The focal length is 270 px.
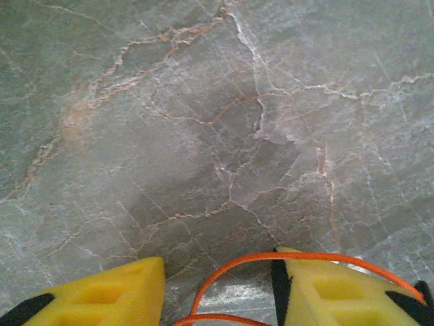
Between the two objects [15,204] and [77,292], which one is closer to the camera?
[77,292]

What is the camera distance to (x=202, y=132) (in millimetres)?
88

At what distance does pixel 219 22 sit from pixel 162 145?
4.3 centimetres

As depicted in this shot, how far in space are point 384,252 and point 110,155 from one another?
0.100 meters

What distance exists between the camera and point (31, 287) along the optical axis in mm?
101

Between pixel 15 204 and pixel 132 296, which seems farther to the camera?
pixel 15 204

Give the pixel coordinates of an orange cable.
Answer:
(232, 263)

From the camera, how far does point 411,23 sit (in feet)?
0.259

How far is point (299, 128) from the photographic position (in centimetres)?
8.6

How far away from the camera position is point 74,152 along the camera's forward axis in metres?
0.091

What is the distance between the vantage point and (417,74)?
81 mm

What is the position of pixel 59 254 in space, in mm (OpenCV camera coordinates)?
(-57, 33, 98)

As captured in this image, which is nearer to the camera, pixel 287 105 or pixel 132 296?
pixel 132 296

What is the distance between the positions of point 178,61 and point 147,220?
0.055 meters

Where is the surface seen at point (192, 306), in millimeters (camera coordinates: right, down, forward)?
(-8, 52, 97)

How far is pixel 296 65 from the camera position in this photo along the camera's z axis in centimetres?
8.3

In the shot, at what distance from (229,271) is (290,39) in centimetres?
8.0

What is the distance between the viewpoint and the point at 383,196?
0.088 metres
